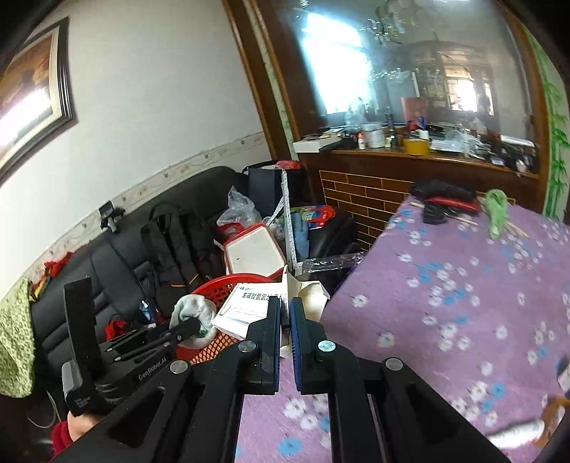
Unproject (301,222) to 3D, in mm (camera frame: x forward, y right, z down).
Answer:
(1029, 95, -110)

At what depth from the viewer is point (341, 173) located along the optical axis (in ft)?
3.28

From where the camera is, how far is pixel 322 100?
104.6 centimetres

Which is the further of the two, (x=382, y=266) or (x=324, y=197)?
(x=324, y=197)

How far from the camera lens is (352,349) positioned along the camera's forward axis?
10.03 inches

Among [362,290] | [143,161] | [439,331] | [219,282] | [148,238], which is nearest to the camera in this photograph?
[439,331]

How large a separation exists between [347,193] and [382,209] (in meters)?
0.20

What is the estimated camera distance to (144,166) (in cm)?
104.9

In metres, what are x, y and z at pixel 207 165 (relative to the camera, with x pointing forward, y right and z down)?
(1.311, -0.480, -0.531)

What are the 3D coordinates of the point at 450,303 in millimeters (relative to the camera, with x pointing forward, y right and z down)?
(254, 262, 89)

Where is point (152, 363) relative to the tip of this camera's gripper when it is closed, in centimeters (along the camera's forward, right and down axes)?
(0.6, -10.5, 5.8)

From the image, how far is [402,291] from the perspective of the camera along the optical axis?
0.31 meters

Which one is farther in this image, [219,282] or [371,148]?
[371,148]

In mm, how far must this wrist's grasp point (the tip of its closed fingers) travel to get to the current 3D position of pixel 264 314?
23

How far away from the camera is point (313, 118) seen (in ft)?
3.64

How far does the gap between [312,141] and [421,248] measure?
803 millimetres

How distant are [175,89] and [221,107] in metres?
0.36

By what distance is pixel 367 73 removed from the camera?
2.417 feet

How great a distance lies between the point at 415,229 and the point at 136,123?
4.750 ft

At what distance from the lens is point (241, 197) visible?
1.05 m

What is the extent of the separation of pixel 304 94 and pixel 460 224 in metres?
1.07

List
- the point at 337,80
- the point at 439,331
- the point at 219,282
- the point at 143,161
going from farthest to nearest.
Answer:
the point at 143,161 → the point at 337,80 → the point at 219,282 → the point at 439,331

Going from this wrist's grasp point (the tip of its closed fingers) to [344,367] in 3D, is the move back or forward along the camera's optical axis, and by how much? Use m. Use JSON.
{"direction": "back", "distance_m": 0.066}

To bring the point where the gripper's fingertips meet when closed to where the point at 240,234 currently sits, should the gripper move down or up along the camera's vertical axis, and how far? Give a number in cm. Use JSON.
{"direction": "up", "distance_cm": 8.9}

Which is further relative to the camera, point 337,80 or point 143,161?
point 143,161

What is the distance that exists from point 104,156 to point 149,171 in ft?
1.03

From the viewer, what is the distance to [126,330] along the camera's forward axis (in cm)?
77.8
